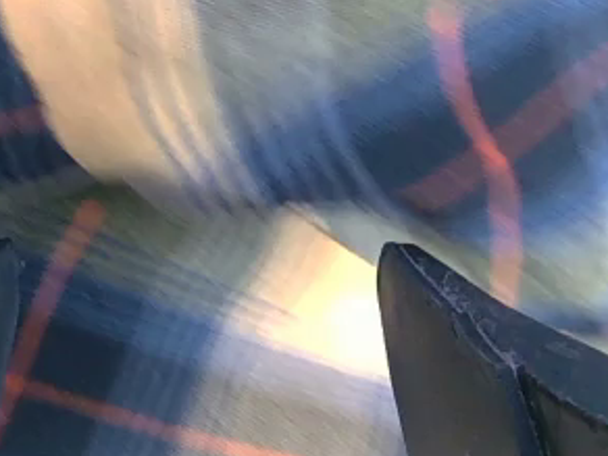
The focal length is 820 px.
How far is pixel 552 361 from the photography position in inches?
3.63

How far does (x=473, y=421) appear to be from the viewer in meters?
0.102

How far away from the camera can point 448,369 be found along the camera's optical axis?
0.370ft

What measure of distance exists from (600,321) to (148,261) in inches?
4.40

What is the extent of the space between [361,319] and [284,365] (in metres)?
0.022

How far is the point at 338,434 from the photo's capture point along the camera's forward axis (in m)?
0.206

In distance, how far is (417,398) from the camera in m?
0.131

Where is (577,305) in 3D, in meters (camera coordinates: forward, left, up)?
(0.198, -0.063, -0.018)

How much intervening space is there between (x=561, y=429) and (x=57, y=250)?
112 mm

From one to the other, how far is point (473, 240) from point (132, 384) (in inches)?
3.08

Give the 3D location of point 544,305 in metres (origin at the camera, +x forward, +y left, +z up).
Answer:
(0.195, -0.055, -0.017)

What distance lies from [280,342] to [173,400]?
0.028 meters

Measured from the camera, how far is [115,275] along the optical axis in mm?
168

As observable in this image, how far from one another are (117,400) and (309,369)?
0.047m

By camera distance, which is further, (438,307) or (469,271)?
(469,271)

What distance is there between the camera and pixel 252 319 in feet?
0.604

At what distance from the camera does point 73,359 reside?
166mm

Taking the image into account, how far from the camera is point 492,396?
94 millimetres

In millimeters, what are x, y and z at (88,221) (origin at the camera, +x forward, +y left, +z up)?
(161, 43, 1)
